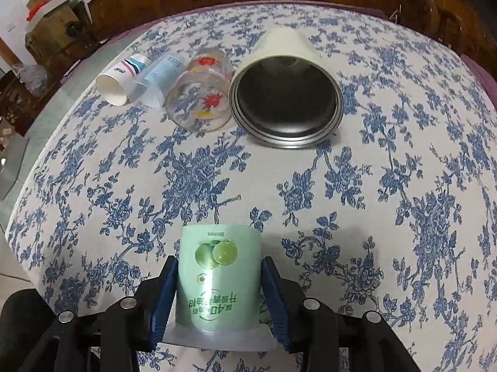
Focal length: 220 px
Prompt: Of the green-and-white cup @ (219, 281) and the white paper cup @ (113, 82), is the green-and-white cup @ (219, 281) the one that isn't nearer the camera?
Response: no

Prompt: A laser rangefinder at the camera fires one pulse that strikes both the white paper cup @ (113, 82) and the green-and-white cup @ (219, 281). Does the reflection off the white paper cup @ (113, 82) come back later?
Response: yes

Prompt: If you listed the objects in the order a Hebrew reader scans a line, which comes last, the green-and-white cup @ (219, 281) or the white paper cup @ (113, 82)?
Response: the white paper cup

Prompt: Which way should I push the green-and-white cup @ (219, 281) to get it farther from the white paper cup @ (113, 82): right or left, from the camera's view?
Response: right

